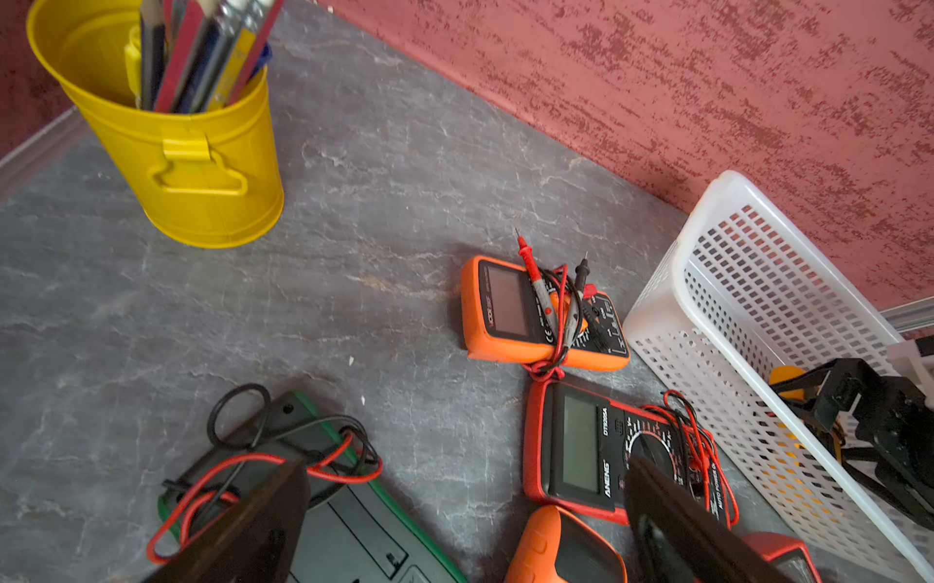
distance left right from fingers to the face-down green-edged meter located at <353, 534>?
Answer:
The TCP must translate sideways to align with the face-down green-edged meter located at <353, 534>, by 2.4 in left.
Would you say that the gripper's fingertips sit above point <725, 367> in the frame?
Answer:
No.
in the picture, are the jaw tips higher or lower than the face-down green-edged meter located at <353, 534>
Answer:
In the picture, the jaw tips appear higher than the face-down green-edged meter located at <353, 534>.
